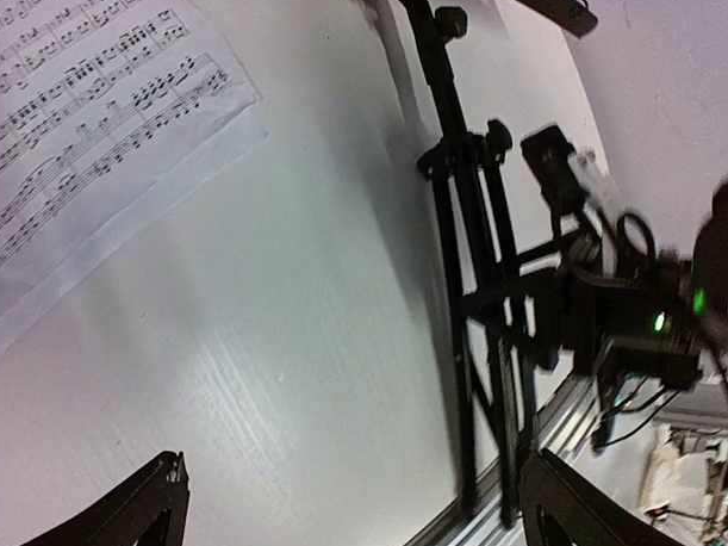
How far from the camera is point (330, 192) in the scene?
0.874ft

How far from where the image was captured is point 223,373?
22.0 cm

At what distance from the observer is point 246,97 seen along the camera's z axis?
231 millimetres

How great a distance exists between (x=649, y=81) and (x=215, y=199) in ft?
2.15

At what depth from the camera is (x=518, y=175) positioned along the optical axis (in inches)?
15.61

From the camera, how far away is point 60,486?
157mm

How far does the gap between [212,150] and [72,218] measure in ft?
0.30

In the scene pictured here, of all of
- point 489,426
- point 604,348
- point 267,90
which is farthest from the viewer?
point 489,426

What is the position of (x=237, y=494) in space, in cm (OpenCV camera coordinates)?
(-7.7, 13.7, 21.8)

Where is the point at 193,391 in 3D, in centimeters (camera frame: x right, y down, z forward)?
(-9.6, 6.7, 20.8)

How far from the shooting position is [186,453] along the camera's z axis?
0.665 ft

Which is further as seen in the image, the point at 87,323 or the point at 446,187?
the point at 446,187

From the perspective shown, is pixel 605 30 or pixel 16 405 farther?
pixel 605 30

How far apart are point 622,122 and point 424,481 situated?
0.62 m

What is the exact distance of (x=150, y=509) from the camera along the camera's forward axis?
2.80 inches

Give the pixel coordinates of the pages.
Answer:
(82, 124)

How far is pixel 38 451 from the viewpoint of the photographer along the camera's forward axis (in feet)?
0.50
